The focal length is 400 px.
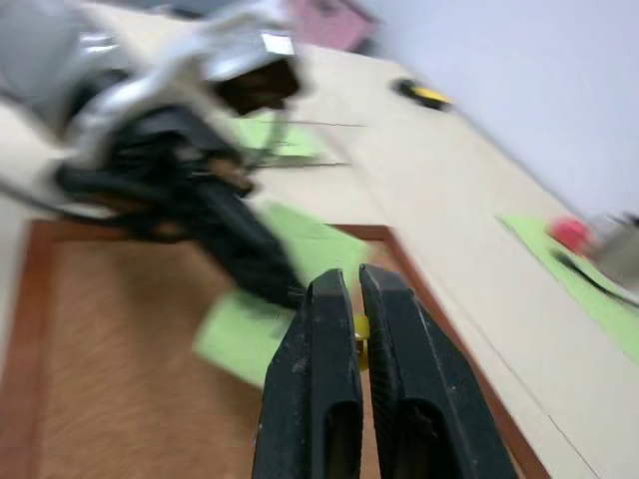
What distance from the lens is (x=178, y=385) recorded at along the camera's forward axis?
206 millimetres

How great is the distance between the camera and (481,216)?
51.0cm

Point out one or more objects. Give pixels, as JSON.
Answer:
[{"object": "pushpin", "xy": [359, 327]}]

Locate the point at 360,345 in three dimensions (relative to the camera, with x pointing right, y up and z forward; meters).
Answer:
(0.009, -0.021, 0.079)

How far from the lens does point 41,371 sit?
194 mm

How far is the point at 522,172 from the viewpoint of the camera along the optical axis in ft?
2.290

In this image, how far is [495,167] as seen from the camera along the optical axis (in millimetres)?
666

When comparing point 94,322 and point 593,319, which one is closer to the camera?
point 94,322

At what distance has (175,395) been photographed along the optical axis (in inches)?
7.96

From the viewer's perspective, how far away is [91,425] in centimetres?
18.0

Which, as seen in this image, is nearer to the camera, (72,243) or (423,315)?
(423,315)

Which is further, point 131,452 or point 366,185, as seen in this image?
point 366,185

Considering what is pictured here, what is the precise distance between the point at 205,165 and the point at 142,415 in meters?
0.124

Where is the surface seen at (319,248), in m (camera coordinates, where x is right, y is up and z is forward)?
(0.003, -0.004, 0.197)

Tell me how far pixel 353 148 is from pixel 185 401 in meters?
0.396

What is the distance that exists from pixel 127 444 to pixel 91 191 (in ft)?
0.387

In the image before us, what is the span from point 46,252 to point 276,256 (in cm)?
16.8

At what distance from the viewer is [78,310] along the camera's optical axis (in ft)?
0.729
